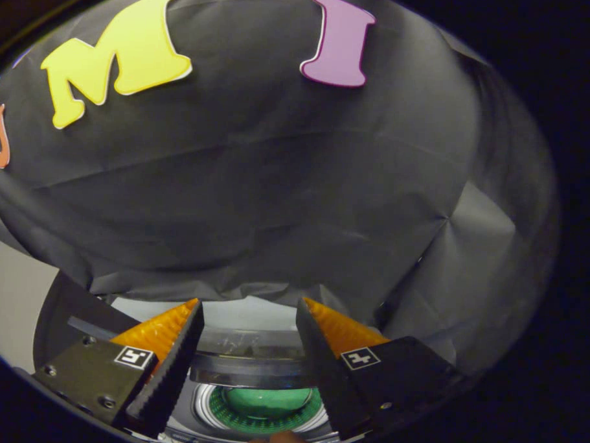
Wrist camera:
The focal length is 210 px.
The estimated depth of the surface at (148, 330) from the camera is 3.1 inches.
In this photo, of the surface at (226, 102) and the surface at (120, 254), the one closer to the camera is the surface at (226, 102).
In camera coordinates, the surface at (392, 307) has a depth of 24.0 inches.
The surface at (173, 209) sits 15.2 inches from the camera.
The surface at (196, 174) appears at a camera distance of 13.2 inches.
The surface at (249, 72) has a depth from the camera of 8.3 inches.
